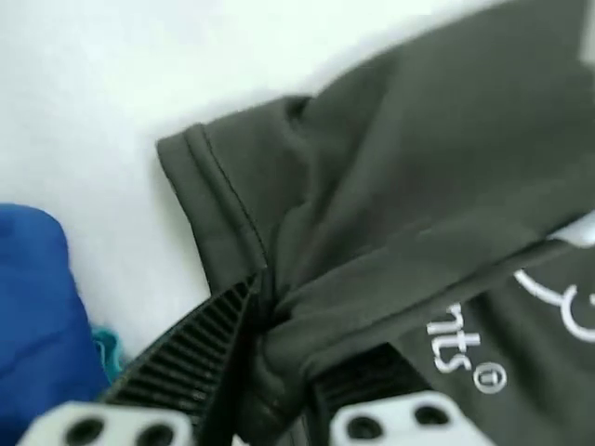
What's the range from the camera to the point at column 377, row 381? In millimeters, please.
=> 87 millimeters
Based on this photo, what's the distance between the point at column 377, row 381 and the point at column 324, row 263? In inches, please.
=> 2.1 inches
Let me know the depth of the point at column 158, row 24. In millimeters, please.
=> 162 millimeters
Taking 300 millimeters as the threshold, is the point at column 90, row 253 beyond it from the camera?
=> no
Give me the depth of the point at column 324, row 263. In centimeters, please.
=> 13.6 centimeters
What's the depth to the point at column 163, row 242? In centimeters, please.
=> 17.4 centimeters
